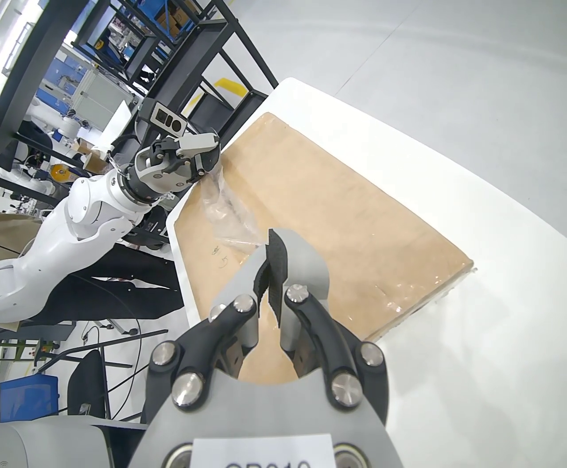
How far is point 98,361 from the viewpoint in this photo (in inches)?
41.21

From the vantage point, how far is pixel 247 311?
78 mm

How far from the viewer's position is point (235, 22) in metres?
0.573

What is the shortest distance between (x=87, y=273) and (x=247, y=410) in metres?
0.982

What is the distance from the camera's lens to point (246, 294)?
0.084m

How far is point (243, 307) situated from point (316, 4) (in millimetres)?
2355

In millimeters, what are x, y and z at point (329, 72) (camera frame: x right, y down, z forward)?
(317, -961, 1241)

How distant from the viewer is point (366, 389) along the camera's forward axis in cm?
5.9

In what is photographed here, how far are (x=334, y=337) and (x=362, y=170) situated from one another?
35.9cm

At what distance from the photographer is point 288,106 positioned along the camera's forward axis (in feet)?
1.771

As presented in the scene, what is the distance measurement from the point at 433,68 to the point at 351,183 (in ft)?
4.010

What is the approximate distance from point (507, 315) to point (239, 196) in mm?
337

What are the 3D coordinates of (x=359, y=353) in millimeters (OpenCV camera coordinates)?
(26, 39, 67)

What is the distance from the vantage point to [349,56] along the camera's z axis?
1197mm

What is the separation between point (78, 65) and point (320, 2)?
3.124 meters

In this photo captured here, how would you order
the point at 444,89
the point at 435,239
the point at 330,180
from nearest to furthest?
the point at 435,239 → the point at 330,180 → the point at 444,89

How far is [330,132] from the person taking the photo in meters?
0.440

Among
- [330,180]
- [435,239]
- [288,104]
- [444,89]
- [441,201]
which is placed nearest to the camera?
[435,239]

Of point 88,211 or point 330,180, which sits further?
point 88,211

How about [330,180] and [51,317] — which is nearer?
[330,180]

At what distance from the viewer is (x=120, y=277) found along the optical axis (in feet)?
2.872

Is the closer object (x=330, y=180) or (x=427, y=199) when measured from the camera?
(x=330, y=180)

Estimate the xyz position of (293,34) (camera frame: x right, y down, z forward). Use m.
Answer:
(0.126, -1.530, 1.563)
